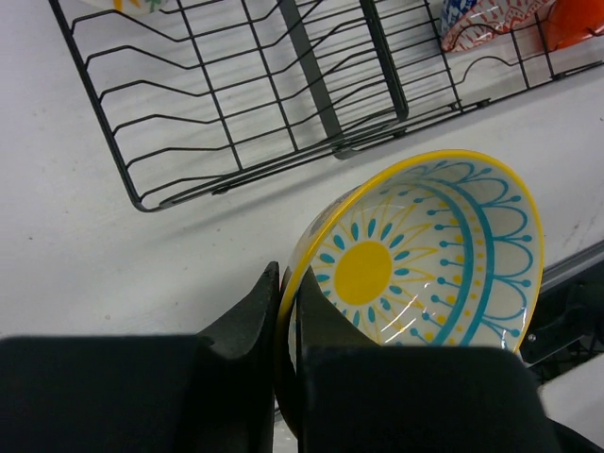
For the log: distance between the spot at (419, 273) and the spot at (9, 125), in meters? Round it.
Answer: 0.38 meters.
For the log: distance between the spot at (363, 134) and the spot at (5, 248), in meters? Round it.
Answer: 0.34 meters.
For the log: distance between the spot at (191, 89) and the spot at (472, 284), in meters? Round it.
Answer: 0.32 meters.
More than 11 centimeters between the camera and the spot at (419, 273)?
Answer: Yes.
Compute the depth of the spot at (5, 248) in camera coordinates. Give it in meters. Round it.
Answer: 0.33 meters.
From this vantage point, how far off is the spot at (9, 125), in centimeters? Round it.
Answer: 33 centimeters.
